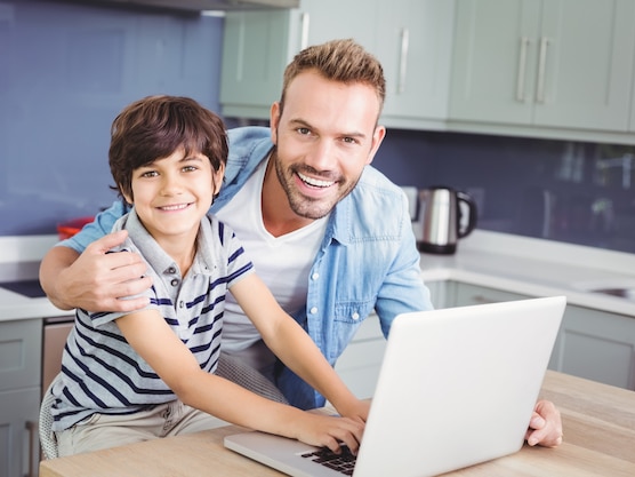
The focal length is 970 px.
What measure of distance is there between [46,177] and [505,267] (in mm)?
1665

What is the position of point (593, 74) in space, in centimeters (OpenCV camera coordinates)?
(96, -57, 341)

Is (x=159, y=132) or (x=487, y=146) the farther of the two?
(x=487, y=146)

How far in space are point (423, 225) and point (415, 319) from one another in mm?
2643

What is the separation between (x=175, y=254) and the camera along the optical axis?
175 cm

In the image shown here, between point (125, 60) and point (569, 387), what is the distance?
2.01 metres

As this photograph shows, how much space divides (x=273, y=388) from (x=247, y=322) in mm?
169

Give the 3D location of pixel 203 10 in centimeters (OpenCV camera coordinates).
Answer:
(-40, -81, 344)

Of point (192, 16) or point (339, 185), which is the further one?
point (192, 16)

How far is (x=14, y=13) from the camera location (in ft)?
9.76

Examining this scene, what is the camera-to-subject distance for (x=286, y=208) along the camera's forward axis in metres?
2.14

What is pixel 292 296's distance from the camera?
2.18 metres

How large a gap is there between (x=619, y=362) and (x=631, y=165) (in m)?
0.93

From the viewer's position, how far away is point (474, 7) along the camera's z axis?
3.78 meters

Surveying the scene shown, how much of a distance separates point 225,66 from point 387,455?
8.12 feet

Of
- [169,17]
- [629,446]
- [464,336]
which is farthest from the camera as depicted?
[169,17]

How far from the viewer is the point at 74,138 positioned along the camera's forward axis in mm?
3197

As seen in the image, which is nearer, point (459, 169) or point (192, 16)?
point (192, 16)

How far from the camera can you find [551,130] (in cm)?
357

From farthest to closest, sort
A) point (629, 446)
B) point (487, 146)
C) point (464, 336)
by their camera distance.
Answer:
point (487, 146)
point (629, 446)
point (464, 336)

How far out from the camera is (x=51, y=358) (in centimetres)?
252

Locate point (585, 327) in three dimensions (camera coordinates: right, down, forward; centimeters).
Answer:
(85, 28, 310)

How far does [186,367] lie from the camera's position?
1555mm
